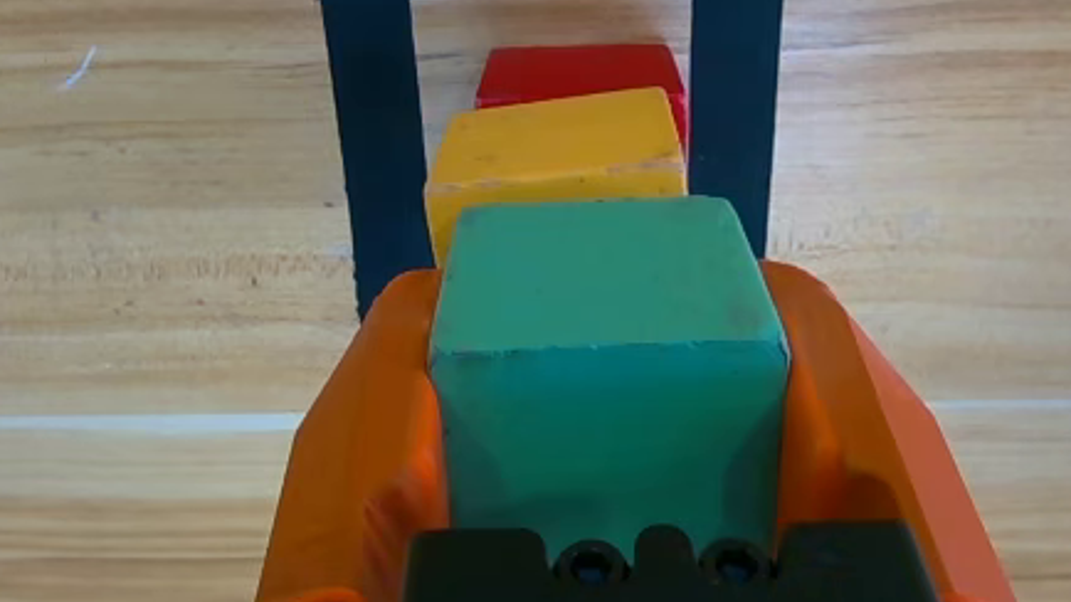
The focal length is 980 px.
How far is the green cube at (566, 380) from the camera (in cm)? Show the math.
True span ≈ 3.9 cm
Edge pixels: (436, 387), (789, 369)
Span in the image = √((789 − 436)² + (387 − 369)²) = 353 px
Depth = focal length × true span ÷ span in the image = 980 × 3.9 ÷ 353 = 10.8 cm
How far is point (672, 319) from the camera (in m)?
0.110
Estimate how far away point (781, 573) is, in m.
0.075
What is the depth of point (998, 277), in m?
0.240
